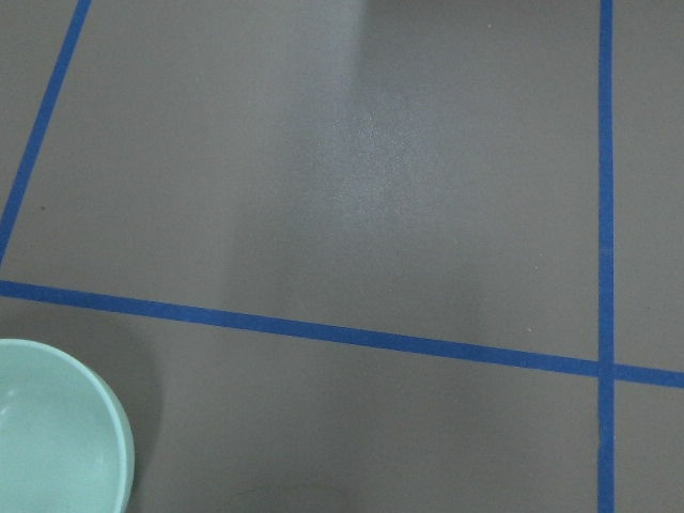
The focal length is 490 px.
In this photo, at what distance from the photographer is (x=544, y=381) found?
308 mm

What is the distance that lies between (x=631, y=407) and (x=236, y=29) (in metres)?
0.373

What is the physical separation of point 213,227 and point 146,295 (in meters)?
0.061

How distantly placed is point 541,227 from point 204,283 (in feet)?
0.744

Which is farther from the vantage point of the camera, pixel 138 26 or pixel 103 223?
pixel 138 26

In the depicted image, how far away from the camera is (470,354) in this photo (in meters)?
0.312

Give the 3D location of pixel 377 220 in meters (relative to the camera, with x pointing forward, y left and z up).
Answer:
(0.332, -0.024, 0.023)

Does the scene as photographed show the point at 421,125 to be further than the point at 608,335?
Yes

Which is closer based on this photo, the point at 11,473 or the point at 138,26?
the point at 11,473

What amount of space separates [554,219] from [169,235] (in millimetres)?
258

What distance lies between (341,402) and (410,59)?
0.247 meters

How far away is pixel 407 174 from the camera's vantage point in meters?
0.340

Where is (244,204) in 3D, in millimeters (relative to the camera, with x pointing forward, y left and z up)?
(333, 66, 34)

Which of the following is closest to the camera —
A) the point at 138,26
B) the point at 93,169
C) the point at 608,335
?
the point at 608,335

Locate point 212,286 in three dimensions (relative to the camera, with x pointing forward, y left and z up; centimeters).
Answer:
(31.9, 8.4, -2.1)

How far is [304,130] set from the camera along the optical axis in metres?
0.347

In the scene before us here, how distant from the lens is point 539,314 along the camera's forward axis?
318mm

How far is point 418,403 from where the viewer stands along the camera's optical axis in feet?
0.996

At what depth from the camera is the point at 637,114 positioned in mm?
355

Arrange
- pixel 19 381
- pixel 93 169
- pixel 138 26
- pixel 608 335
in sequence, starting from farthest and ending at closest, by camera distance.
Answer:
1. pixel 138 26
2. pixel 93 169
3. pixel 608 335
4. pixel 19 381

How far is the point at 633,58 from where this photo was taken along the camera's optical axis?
0.366 m

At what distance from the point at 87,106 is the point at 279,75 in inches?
5.42

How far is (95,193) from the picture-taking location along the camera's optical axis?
33.3 cm
